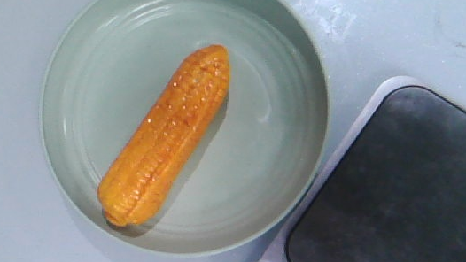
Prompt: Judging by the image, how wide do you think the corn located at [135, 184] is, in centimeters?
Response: Probably around 3.7cm.

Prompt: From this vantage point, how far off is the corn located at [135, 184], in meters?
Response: The camera is 0.277m from the corn located at [135, 184].

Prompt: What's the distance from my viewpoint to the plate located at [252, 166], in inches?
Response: Close to 12.2in.

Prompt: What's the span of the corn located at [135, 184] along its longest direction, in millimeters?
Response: Probably 135mm.

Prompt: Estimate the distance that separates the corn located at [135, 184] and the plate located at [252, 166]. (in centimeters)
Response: Looks like 8.3cm.

